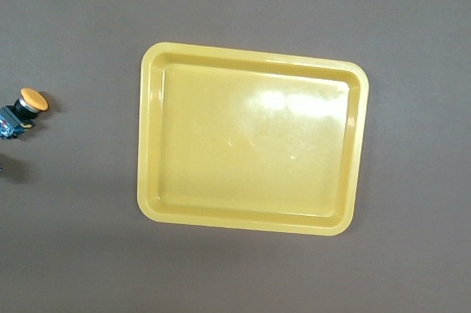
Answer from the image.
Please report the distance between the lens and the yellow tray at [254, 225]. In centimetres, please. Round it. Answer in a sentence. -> The yellow tray at [254, 225] appears at a camera distance of 61 centimetres.
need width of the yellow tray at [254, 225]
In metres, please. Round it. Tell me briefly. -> The width of the yellow tray at [254, 225] is 0.33 metres.
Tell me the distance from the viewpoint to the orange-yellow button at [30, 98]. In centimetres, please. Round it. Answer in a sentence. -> Measured from the camera, the orange-yellow button at [30, 98] is 56 centimetres away.
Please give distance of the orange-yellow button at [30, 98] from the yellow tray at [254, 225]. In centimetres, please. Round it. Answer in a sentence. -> Measured in 3D, the distance from the orange-yellow button at [30, 98] to the yellow tray at [254, 225] is 37 centimetres.
